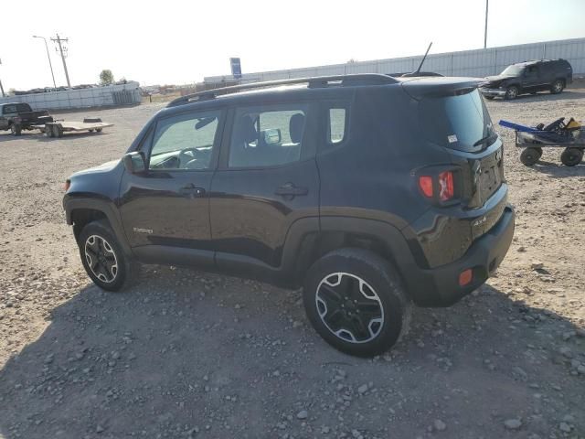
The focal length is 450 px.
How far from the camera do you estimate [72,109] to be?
49.1 meters

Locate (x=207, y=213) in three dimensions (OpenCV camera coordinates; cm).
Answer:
(-72, -5, 378)

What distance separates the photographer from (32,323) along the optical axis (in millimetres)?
4273

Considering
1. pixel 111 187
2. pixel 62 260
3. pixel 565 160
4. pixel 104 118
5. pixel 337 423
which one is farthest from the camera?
pixel 104 118

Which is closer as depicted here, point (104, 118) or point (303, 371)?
point (303, 371)

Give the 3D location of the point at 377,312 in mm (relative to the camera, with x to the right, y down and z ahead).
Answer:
(599, 651, 3146)

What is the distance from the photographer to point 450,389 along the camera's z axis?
2.93 metres

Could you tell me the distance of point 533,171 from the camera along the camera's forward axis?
27.2 ft

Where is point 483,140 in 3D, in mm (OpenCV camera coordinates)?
(1414, -587, 3330)

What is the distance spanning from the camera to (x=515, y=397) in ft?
9.18

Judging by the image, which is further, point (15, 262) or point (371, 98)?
point (15, 262)

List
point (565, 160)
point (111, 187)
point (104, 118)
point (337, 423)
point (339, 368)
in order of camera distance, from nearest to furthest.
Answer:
point (337, 423), point (339, 368), point (111, 187), point (565, 160), point (104, 118)

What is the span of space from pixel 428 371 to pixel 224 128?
244 cm

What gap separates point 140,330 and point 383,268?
2.28 metres

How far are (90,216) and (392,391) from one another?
3.60 metres

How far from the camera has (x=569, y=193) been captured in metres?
6.71

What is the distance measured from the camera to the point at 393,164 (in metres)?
2.92

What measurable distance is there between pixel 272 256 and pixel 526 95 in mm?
25244

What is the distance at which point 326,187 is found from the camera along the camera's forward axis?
312cm

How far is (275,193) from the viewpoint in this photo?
3338 mm

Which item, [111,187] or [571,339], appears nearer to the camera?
[571,339]

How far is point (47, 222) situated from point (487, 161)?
23.1ft

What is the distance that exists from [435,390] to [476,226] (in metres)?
1.12
